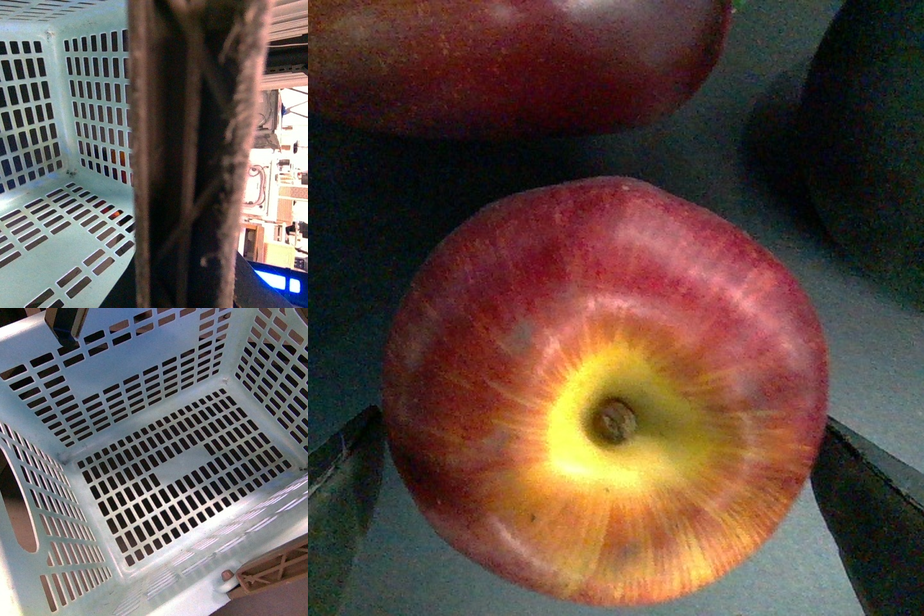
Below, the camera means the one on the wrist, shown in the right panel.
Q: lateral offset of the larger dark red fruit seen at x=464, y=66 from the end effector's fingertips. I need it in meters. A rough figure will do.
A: Left 0.02 m.
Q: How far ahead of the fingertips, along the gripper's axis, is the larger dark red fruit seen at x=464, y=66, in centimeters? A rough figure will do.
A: 2 cm.
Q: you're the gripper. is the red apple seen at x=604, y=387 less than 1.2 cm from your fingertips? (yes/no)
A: No.
